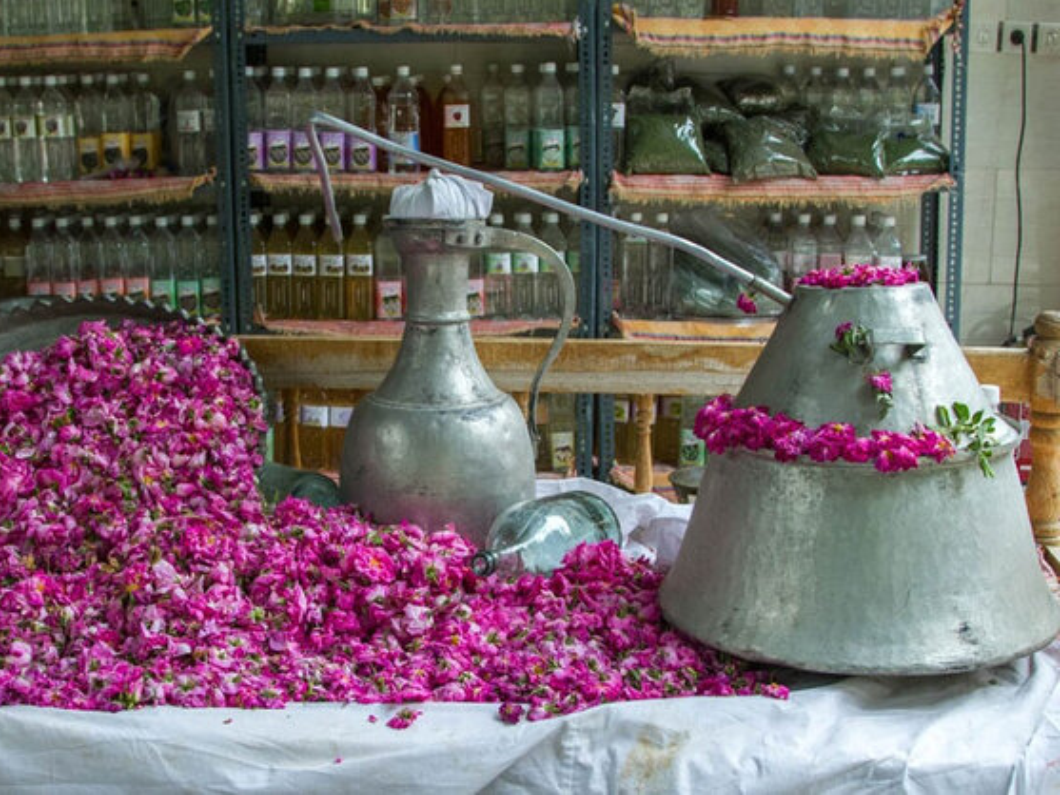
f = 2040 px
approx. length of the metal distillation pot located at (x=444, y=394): 0.5 m.
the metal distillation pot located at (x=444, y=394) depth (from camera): 3.3 m.
